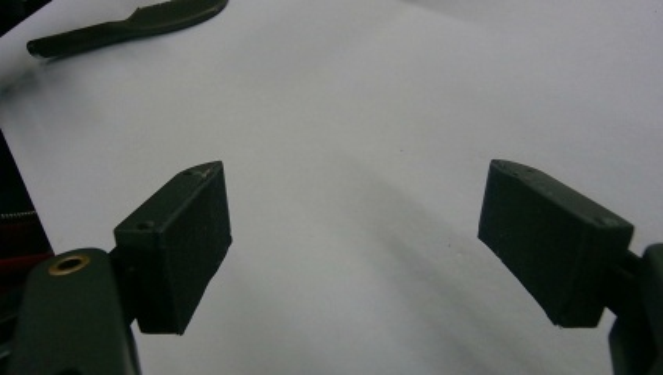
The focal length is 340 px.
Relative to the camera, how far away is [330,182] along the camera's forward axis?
18.7cm

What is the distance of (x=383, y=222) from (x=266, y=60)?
6.49 inches

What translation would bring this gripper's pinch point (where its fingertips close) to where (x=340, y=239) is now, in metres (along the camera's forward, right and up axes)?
(0.056, -0.004, -0.017)

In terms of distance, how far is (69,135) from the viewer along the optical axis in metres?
0.283

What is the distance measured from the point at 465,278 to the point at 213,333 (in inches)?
4.67

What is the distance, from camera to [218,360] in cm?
15.5

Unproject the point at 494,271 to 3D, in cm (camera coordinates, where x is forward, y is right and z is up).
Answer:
(14.1, 6.9, -3.4)

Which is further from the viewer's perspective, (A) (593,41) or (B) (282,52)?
(B) (282,52)

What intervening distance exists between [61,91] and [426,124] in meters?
0.345

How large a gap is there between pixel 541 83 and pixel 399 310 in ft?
0.464

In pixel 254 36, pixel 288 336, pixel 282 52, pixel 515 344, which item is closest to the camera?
pixel 515 344

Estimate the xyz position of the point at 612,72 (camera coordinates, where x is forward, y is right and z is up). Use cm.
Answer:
(17.1, 14.3, 5.9)

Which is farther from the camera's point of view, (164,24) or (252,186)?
(164,24)

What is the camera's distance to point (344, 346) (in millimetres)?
143

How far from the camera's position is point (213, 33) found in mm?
299

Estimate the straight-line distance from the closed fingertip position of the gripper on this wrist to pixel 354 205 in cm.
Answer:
6.3

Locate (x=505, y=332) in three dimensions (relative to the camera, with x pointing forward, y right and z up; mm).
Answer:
(129, 67, -55)

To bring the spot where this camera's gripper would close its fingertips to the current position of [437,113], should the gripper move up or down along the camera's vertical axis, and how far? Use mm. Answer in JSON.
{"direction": "up", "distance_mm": 50}

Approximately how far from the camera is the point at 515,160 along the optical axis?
163mm

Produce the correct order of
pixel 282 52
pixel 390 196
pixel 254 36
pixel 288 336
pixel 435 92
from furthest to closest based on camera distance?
pixel 254 36 → pixel 282 52 → pixel 435 92 → pixel 390 196 → pixel 288 336

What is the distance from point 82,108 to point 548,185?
354mm

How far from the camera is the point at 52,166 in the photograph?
10.49 inches

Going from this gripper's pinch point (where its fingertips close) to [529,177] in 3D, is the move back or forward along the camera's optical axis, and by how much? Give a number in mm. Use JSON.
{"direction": "back", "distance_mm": 23}

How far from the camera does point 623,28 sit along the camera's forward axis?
183mm

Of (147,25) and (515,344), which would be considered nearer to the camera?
(515,344)

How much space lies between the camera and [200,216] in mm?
86
